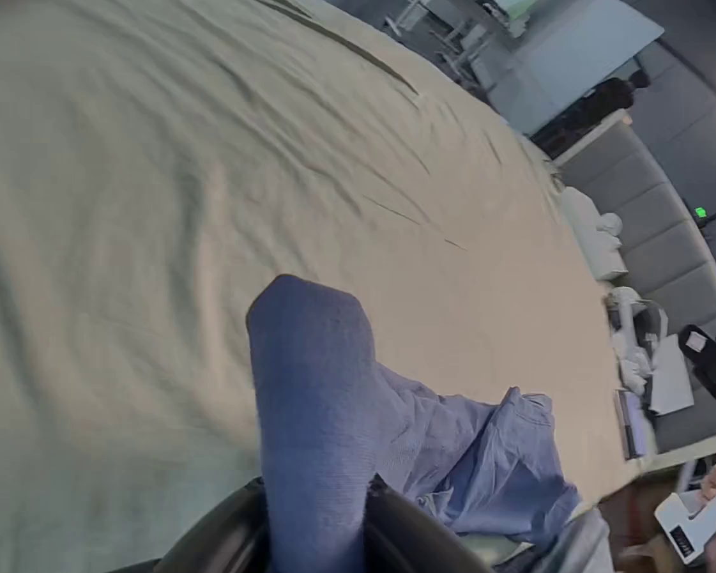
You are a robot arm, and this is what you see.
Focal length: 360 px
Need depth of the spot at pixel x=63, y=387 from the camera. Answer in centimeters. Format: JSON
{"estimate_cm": 15.9}

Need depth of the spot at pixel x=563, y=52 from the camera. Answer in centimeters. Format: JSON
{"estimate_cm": 253.1}

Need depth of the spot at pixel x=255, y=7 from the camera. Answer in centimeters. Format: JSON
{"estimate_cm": 51.7}

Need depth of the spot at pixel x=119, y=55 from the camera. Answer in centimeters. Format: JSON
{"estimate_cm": 28.9}

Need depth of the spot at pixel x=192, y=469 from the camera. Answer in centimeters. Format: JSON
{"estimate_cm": 18.4}

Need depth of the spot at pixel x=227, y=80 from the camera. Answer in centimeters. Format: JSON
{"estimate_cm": 36.5}

